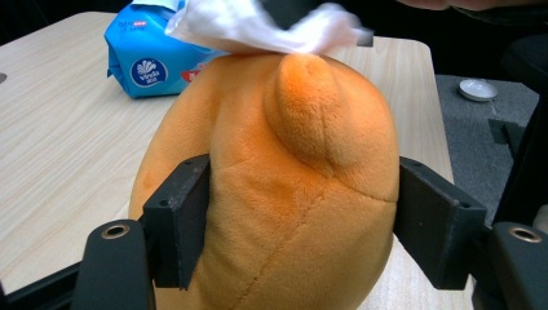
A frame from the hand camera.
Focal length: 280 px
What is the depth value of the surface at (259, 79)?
about 85 mm

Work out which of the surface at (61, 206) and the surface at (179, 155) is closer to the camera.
the surface at (179, 155)

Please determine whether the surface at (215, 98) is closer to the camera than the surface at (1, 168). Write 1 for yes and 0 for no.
1

